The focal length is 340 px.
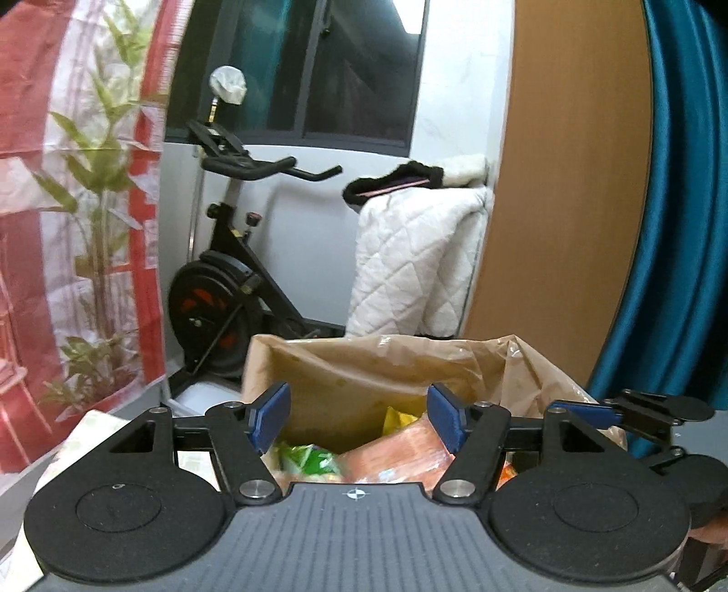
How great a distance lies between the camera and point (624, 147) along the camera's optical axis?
44.4 centimetres

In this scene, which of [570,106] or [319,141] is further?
[319,141]

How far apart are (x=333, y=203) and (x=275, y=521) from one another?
4.140 ft

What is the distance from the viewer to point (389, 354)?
0.351 m

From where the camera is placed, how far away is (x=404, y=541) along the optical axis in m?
0.046

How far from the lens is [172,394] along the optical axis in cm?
116.5

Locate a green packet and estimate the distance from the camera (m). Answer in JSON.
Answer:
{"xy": [309, 458], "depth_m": 0.307}

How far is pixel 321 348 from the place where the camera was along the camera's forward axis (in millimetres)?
338

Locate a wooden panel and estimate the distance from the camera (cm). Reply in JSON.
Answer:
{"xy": [564, 191], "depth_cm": 51.3}

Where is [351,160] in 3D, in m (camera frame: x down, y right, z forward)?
(-0.535, -0.032, 1.166)

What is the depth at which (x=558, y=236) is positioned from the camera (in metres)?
0.541

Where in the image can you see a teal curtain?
[683, 205]

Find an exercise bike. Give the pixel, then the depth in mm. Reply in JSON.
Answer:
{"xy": [227, 291], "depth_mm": 1112}

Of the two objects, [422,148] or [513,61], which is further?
[422,148]

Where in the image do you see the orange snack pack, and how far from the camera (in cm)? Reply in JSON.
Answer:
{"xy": [396, 450], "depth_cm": 25.9}

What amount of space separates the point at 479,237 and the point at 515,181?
0.236m

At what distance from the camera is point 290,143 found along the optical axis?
1301 mm

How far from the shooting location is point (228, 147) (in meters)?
1.055

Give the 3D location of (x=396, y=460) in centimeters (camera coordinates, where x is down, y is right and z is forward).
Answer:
(11.8, 2.9, 25.0)

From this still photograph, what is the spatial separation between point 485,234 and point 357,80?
3.339 ft

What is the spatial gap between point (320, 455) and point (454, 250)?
1.961ft

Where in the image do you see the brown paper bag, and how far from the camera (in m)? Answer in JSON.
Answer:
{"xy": [364, 364], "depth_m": 0.349}

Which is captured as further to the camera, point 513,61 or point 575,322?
point 575,322
